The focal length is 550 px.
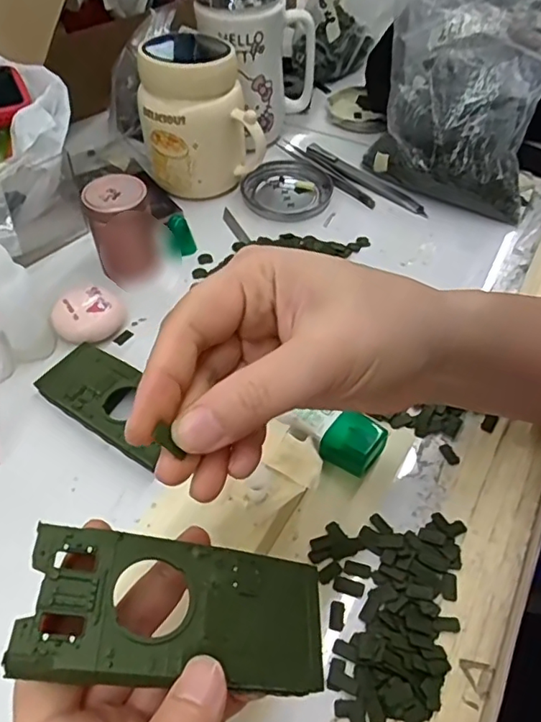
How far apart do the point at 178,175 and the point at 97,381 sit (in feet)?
0.700

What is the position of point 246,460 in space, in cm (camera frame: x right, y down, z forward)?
(-0.8, 3.6, 19.3)

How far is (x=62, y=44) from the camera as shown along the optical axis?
0.542 meters

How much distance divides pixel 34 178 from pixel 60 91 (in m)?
0.079

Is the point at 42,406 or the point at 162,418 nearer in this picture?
the point at 162,418

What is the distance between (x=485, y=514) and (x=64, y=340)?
0.295 metres

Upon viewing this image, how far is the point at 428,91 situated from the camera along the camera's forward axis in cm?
46.6

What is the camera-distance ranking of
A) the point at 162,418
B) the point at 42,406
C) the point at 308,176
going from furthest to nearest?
the point at 308,176
the point at 42,406
the point at 162,418

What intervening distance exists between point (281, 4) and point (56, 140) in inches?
8.58

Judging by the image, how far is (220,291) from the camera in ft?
0.639

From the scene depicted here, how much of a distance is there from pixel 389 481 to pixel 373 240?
0.726 ft

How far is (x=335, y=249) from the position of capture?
0.449m

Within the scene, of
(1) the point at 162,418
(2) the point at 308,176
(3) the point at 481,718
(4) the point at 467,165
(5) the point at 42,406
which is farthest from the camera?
(2) the point at 308,176

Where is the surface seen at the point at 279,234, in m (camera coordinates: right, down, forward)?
(0.008, -0.105, 0.466)

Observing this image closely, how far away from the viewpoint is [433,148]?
462 millimetres

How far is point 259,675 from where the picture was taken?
18.0cm

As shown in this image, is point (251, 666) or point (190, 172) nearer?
point (251, 666)

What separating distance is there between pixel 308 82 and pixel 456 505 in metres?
0.418

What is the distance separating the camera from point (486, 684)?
25.2 centimetres

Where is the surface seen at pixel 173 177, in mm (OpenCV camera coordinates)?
(-82, -153, 475)

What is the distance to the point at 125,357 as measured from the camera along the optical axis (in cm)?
38.5

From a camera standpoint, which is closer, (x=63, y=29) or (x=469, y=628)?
(x=469, y=628)

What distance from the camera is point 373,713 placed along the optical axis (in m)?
0.245
